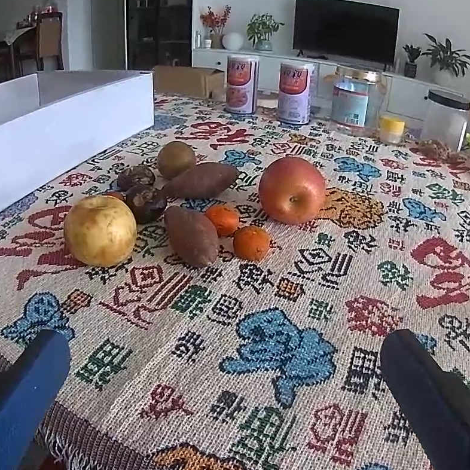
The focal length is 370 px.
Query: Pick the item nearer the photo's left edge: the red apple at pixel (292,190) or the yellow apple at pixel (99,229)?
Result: The yellow apple.
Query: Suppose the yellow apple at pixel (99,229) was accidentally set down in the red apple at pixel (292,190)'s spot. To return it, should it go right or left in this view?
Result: Left.
